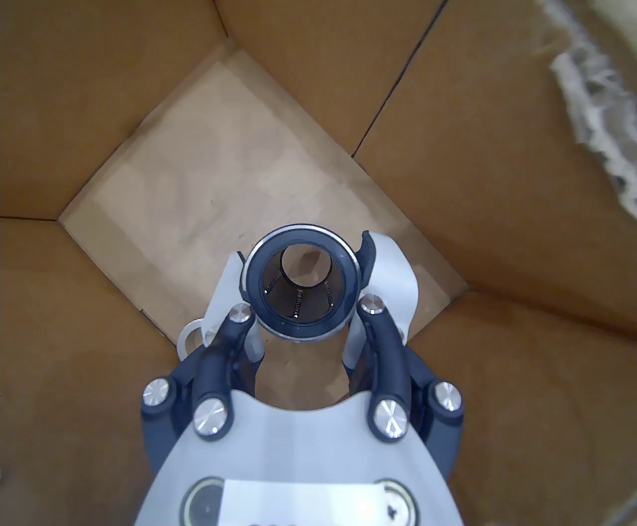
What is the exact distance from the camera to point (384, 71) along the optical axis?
0.352 ft

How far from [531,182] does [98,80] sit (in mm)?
244

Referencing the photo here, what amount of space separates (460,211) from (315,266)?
109 millimetres

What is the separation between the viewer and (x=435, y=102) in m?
0.098

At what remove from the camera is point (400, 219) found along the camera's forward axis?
0.192 metres

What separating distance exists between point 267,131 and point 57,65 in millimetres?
128

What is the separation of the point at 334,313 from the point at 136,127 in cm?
21.7

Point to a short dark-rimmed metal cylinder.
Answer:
(301, 281)

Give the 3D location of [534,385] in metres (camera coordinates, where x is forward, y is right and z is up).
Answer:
(0.100, 0.107, -0.061)

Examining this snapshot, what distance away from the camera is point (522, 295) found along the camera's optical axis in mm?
139

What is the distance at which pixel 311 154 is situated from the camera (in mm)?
191

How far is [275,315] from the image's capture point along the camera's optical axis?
103 mm

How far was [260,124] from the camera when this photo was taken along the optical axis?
0.621ft

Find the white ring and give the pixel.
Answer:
(192, 341)

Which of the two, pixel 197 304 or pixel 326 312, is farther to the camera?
pixel 197 304

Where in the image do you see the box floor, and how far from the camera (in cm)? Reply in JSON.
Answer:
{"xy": [224, 174], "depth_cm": 19.3}

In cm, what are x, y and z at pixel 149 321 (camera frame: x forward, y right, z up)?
(19.4, -12.7, -5.4)

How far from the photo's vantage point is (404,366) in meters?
0.070

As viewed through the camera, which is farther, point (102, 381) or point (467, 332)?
point (467, 332)
